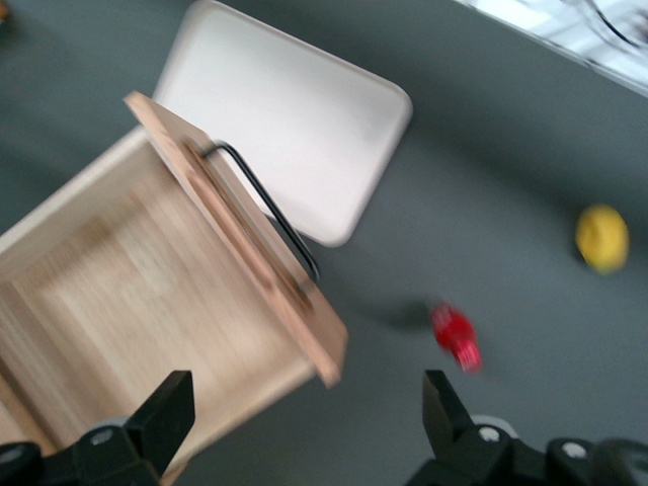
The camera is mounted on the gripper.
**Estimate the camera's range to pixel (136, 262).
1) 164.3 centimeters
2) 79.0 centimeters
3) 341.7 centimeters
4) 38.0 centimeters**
4) 38.0 centimeters

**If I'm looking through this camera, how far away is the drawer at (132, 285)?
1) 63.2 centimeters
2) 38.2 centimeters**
2) 38.2 centimeters

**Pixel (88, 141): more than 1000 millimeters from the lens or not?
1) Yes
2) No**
2) No

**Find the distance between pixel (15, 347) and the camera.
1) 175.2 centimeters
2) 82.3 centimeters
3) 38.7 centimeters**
3) 38.7 centimeters

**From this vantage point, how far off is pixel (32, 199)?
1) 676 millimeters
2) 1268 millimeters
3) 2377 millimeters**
1) 676 millimeters

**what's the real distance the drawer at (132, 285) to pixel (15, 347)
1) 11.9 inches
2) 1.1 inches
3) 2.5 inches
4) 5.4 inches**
4) 5.4 inches

